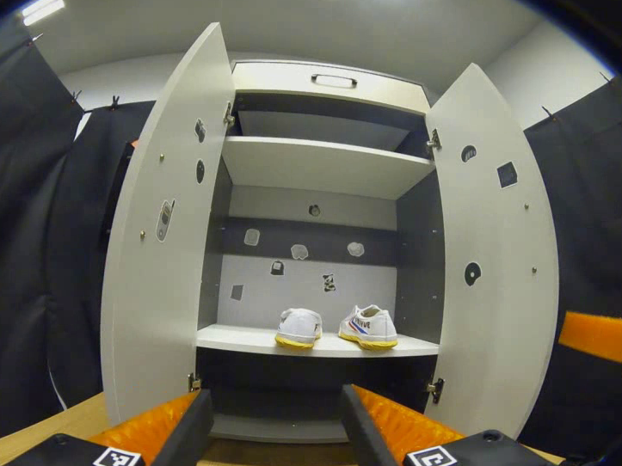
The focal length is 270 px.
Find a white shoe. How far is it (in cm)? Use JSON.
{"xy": [301, 323], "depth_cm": 43.3}
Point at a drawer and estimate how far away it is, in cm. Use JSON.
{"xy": [260, 76], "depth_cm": 51.0}
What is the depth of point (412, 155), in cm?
58.8
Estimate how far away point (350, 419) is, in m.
0.118
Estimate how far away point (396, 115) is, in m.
0.527
